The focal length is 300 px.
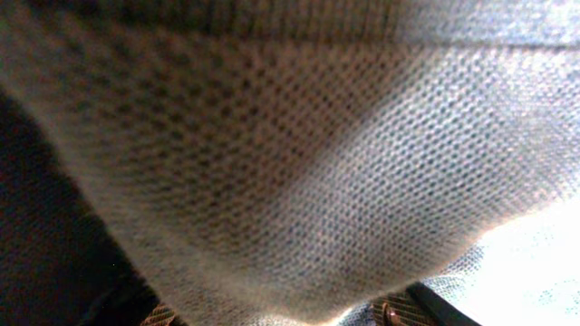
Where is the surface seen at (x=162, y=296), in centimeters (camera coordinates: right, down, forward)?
(-2.8, 2.9, 6.4)

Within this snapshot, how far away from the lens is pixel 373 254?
0.070 meters

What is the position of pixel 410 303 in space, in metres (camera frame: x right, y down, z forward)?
(0.028, 0.032, 0.067)

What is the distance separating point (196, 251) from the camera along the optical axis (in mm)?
62

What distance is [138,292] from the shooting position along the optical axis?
65 millimetres

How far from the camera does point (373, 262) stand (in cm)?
7.1

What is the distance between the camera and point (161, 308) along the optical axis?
0.065 m

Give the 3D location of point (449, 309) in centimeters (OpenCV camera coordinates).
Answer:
(3.3, 3.0, 6.1)

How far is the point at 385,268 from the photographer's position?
0.237 feet

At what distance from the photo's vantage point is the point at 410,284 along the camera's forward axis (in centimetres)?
7.1

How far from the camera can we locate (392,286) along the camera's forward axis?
0.249 ft

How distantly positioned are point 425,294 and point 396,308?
0.039 ft

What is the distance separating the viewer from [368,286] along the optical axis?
0.240ft
